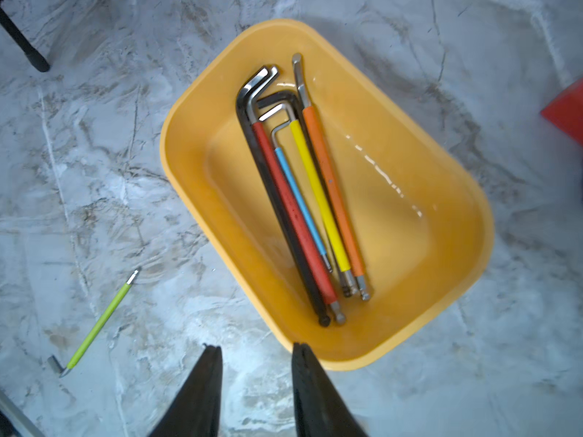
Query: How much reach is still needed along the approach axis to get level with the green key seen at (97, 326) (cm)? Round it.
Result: That'd be 14 cm.
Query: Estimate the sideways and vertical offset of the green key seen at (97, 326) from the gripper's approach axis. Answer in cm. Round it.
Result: You'd move 19 cm to the left and 15 cm down.
